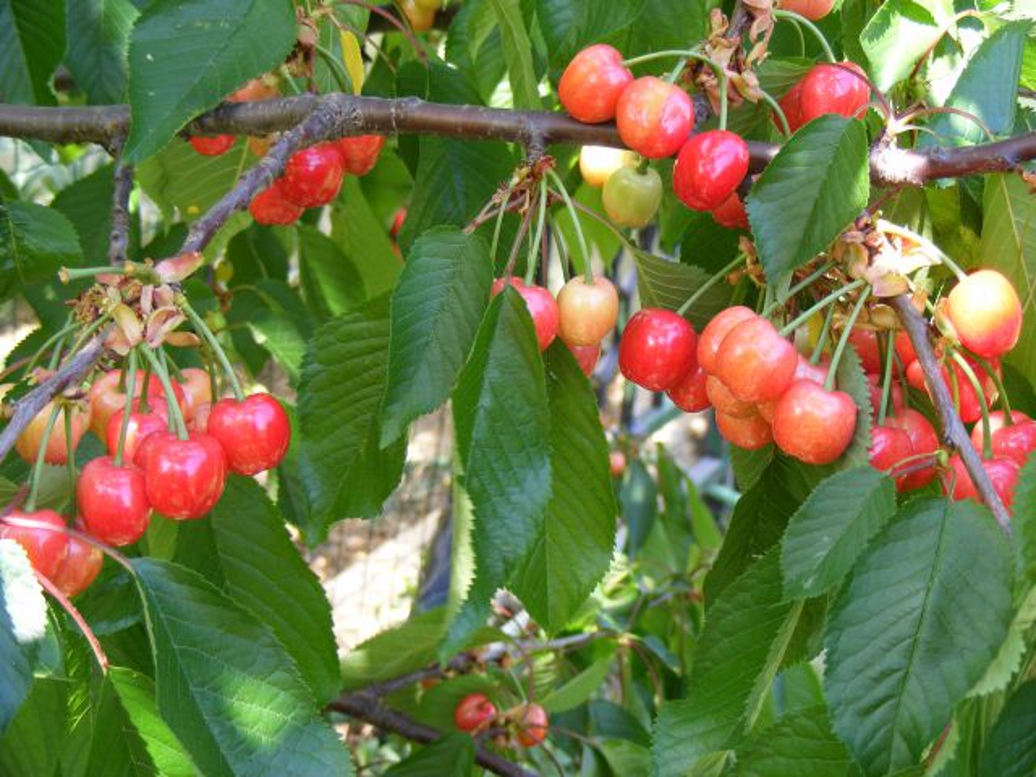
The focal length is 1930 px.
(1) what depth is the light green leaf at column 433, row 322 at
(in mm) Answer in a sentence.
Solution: In camera coordinates, the light green leaf at column 433, row 322 has a depth of 489 millimetres.
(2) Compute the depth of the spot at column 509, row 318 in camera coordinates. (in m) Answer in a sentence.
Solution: In this image, the depth of the spot at column 509, row 318 is roughly 0.49 metres.
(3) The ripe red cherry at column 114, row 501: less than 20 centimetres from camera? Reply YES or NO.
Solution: NO
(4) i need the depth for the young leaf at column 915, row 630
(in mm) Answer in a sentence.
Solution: The young leaf at column 915, row 630 has a depth from the camera of 426 millimetres.
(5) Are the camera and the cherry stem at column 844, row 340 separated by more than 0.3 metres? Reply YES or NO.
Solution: YES
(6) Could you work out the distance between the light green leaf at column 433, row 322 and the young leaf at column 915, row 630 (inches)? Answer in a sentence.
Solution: A string stretched from the light green leaf at column 433, row 322 to the young leaf at column 915, row 630 would measure 6 inches.
